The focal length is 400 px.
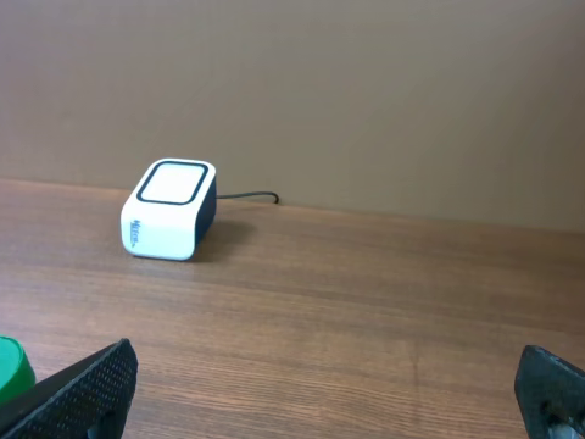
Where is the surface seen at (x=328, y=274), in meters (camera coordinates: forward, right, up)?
(0.466, 0.044, -0.066)

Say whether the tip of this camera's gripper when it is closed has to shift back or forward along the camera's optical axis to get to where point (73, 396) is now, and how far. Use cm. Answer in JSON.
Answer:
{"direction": "back", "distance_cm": 1.9}

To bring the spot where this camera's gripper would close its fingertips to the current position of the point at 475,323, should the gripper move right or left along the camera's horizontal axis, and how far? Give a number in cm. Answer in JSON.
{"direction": "right", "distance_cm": 18.0}

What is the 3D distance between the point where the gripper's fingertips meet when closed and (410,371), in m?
0.28

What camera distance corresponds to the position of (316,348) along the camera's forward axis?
0.36 m

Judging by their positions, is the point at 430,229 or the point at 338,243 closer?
the point at 338,243

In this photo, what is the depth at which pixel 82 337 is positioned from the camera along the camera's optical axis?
0.37 m

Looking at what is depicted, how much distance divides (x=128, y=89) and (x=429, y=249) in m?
0.50

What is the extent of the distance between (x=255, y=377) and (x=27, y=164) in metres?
0.60

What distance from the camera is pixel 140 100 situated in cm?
61.5

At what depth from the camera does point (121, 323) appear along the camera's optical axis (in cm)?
38.3

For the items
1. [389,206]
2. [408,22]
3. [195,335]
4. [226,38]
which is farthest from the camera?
[389,206]

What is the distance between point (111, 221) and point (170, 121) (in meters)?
0.17

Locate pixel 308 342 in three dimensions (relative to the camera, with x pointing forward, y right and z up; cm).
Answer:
(36.5, 1.6, -11.3)

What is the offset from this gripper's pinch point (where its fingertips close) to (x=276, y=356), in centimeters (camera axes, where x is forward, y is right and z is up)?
(25.3, -2.2, -8.5)

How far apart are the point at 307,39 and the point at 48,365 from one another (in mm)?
469

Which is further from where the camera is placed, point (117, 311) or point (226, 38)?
point (226, 38)

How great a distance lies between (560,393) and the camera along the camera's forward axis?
7.4 centimetres

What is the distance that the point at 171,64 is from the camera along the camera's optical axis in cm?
58.2

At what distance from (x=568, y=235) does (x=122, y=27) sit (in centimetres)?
73.0

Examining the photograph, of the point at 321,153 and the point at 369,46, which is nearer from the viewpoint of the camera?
the point at 369,46

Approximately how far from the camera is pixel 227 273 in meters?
0.46

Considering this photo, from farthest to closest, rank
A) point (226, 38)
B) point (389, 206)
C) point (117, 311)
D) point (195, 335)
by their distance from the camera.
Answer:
point (389, 206) → point (226, 38) → point (117, 311) → point (195, 335)

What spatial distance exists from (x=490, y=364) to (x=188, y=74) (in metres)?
0.53

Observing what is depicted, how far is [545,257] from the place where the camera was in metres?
0.52

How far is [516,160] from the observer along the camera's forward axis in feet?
1.83

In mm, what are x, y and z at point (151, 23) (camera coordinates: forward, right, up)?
(562, -193, 271)
